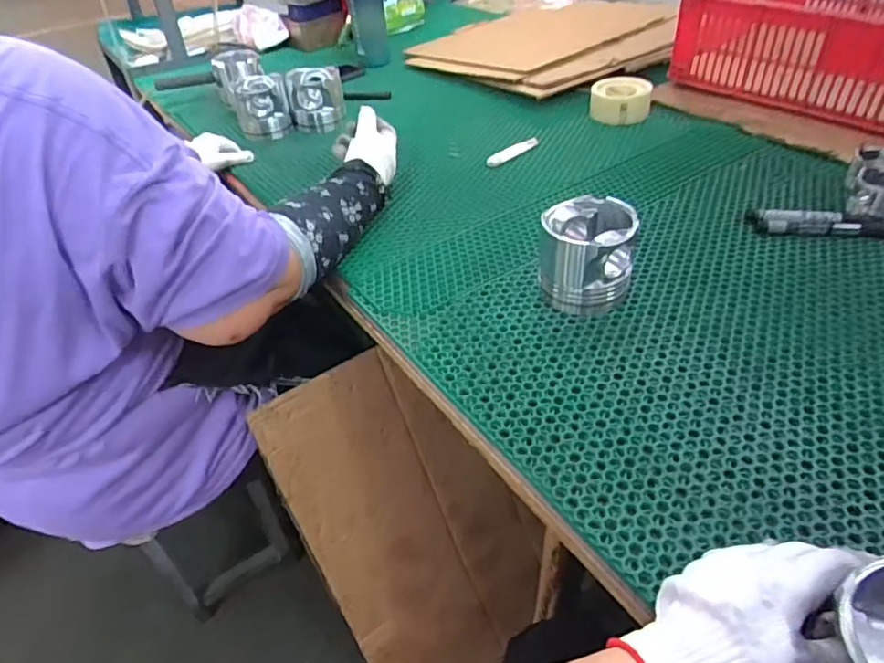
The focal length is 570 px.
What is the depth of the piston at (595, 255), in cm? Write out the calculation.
Endpoints: (588, 194), (588, 315)
Real size ≈ 12.7 cm
Size in pixels = 315 - 194 = 121 px
Distance = focal length * real size / size in pixels = 570 * 12.7 / 121 = 59.8 cm
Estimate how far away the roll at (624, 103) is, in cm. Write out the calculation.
Endpoints: (589, 99), (651, 99)
Real size ≈ 10.1 cm
Size in pixels = 651 - 589 = 62 px
Distance = focal length * real size / size in pixels = 570 * 10.1 / 62 = 92.9 cm
